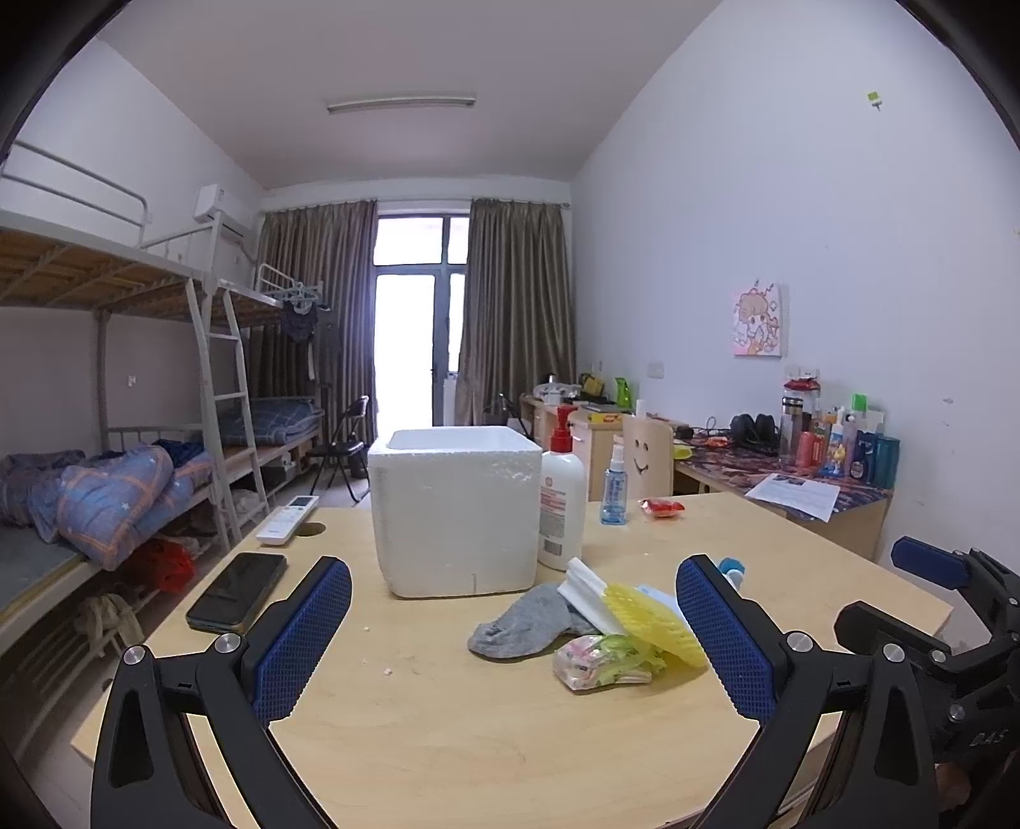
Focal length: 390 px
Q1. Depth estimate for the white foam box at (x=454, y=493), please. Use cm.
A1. Somewhere near 37.7 cm.

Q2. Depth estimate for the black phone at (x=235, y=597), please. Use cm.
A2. Somewhere near 32.2 cm.

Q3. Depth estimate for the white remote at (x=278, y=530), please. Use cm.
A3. Somewhere near 48.6 cm.

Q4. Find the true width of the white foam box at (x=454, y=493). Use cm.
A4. Around 16.8 cm across.

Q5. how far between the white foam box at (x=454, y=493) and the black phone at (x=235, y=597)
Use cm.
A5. 27.4 cm

